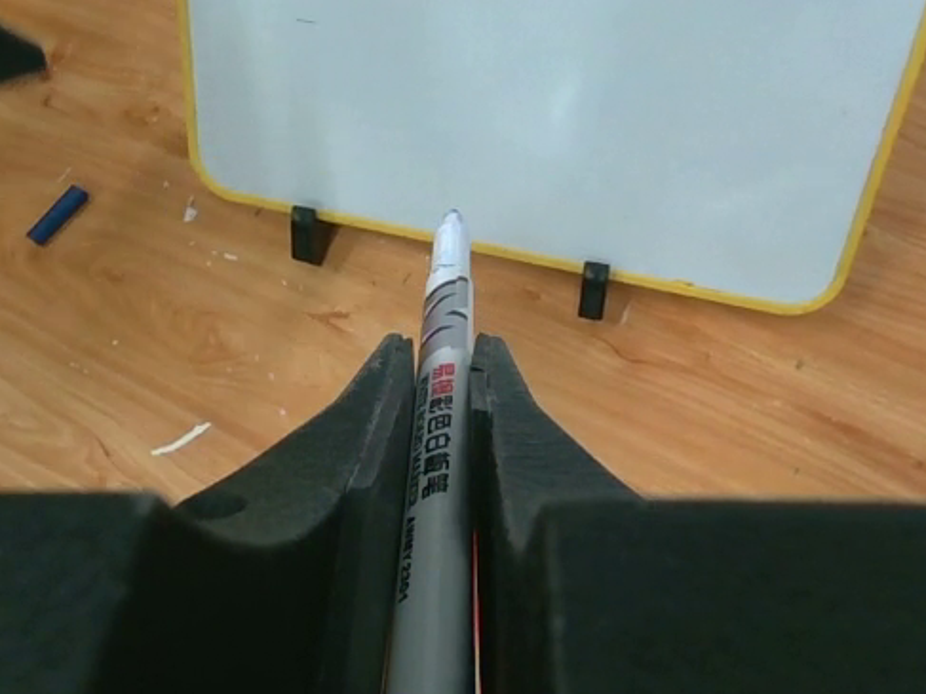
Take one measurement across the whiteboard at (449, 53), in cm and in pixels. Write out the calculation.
Physical size ≈ 33.9 cm
Opposite edges: (187, 53), (921, 53)
Size in the image = 921 - 187 = 734 px
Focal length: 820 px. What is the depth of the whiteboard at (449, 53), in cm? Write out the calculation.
Distance = focal length · physical size / size in the image = 820 · 33.9 / 734 = 37.9 cm
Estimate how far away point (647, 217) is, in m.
0.405
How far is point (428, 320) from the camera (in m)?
0.152
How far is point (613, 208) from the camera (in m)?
0.406
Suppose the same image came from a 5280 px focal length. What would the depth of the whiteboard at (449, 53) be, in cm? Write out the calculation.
Distance = focal length · physical size / size in the image = 5280 · 33.9 / 734 = 243.9 cm
